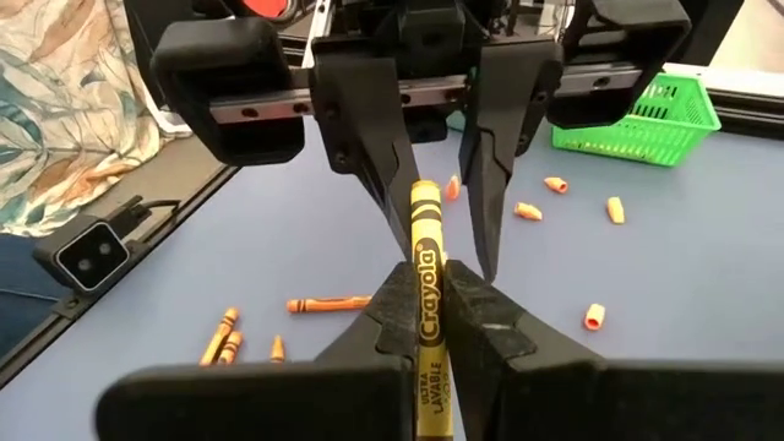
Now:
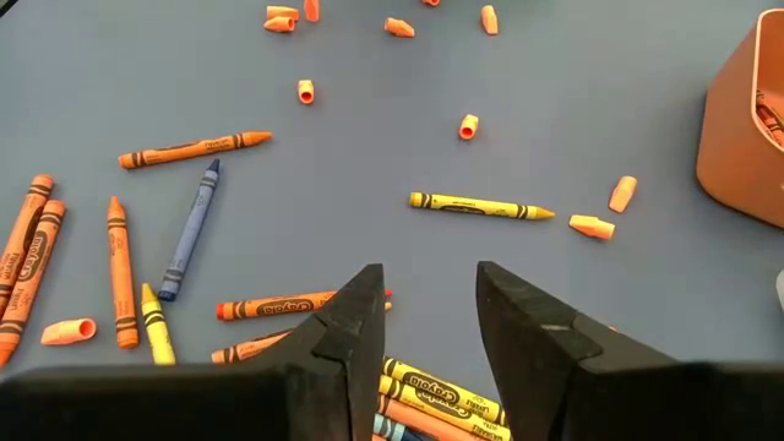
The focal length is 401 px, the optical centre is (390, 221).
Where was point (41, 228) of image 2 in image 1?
[223, 355]
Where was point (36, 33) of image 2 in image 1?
[248, 195]
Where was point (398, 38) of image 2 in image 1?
[526, 221]
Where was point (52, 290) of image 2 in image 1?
hidden
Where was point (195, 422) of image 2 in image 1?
on the gripper
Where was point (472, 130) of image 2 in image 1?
[598, 321]
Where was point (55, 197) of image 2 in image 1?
[237, 329]
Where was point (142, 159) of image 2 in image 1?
[304, 306]
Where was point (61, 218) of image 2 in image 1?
[238, 348]
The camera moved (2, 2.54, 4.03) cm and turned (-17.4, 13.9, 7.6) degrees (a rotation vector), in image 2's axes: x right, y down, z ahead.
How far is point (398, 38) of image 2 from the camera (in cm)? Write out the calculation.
Same point in image 1: (526, 221)
Lens distortion: small
Corrected for the turn = (526, 221) rotated by (17.4, -13.9, -7.6) degrees = (418, 86)
Shift in y = 86 - 38 = 48 px
Pixels from centre = 86 - 221 = -135 px
Depth = (focal length × move down - pixels from centre × move ahead) / shift = (401 × 2.54 - (-135) × 4.03) / 48 = (1018.54 - (-544.05)) / 48 = 1562.59 / 48 = 32.6 cm
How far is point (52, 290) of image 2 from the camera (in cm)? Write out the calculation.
Same point in image 1: hidden, so can't triangulate
Estimated depth ≈ 20.7 cm
